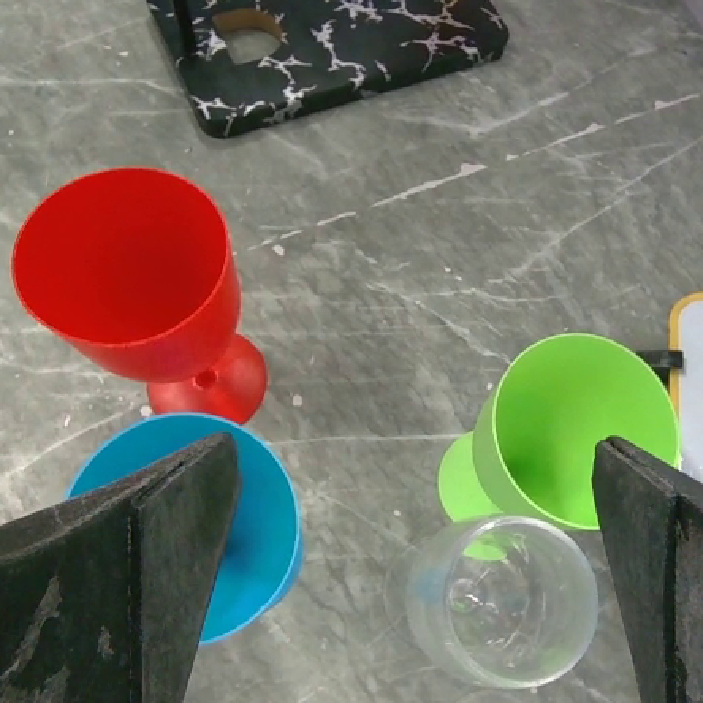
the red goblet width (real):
8 cm
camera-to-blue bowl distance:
27 cm
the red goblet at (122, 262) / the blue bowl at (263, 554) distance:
15 cm
